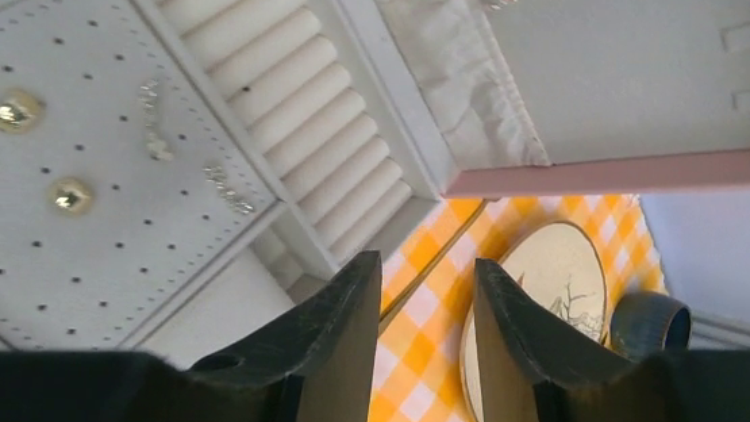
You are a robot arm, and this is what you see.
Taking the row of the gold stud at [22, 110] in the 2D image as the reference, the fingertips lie below it.
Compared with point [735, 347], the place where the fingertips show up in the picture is higher.
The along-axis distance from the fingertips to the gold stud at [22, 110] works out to 3.8 cm.
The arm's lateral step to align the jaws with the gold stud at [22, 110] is 11.9 cm left.
